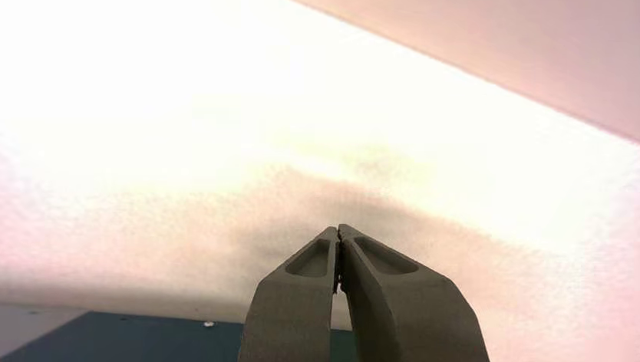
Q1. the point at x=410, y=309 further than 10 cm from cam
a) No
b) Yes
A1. a)

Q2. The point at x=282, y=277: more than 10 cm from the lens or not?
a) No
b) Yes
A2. a)

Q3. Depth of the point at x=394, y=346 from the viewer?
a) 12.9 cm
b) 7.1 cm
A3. b)

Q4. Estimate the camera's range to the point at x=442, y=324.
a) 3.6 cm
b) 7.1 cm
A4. b)

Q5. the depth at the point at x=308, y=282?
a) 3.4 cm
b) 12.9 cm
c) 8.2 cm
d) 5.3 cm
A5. c)

